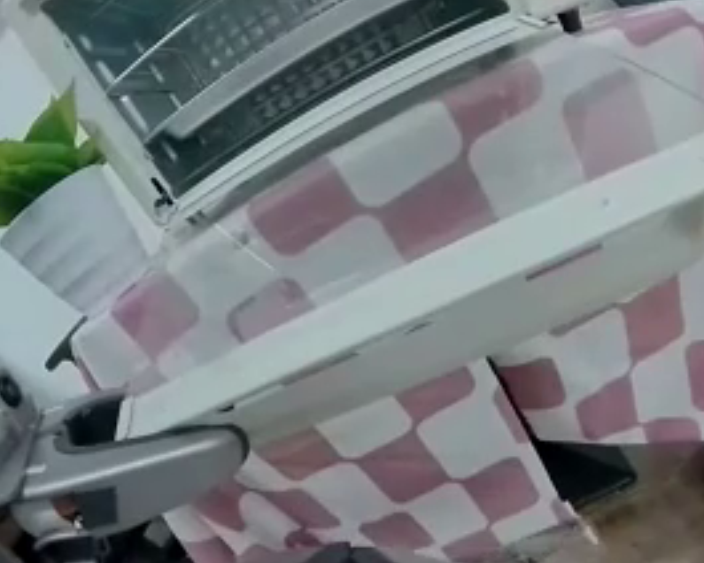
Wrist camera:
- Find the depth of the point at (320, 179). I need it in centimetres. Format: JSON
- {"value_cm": 25.6}
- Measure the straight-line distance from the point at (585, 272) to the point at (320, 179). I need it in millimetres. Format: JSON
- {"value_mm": 169}
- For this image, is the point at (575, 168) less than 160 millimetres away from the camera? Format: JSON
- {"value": false}
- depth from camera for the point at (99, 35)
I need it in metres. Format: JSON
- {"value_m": 0.324}
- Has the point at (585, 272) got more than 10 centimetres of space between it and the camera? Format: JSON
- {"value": true}
